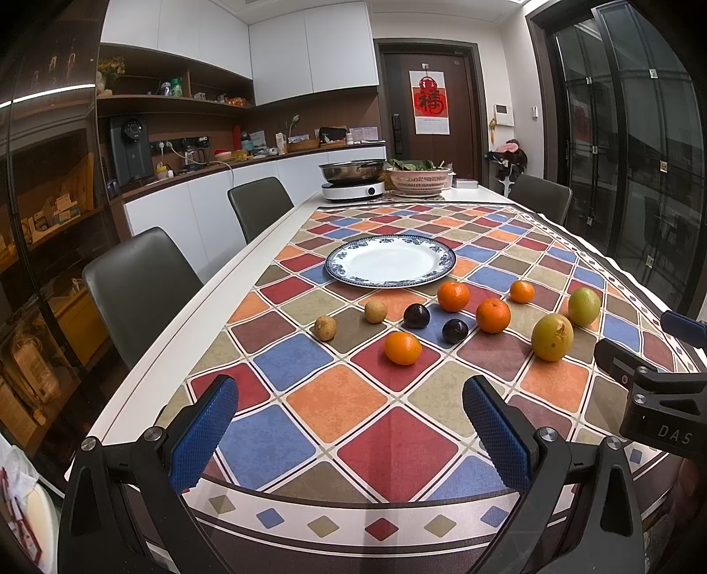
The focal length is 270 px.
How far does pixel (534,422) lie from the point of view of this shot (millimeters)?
169
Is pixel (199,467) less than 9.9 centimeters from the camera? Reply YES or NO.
YES
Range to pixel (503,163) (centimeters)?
176.5
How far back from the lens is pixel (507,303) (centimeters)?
31.6
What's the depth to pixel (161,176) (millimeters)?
1126
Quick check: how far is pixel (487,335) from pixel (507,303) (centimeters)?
8.0
